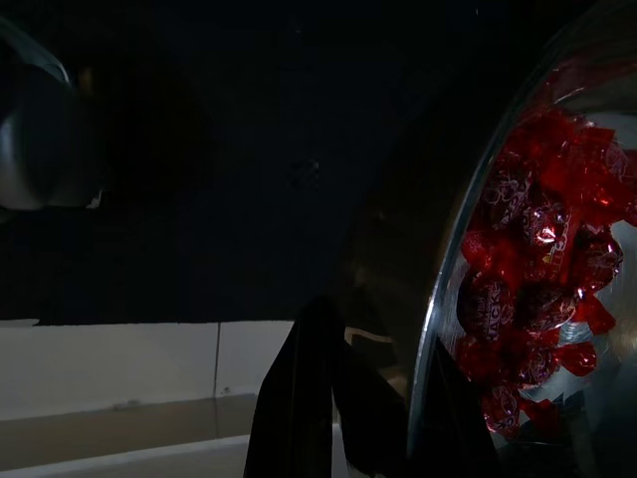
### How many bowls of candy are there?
There is one bowl of candy.

### Depth reading at the surface at [196, 272]? Round it.
29cm

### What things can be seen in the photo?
There is a shiny bowl with red wrapped candies, a dark surface, a grey object at the left edge, white panels and a black gripper.

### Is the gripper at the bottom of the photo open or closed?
It looks slightly open.

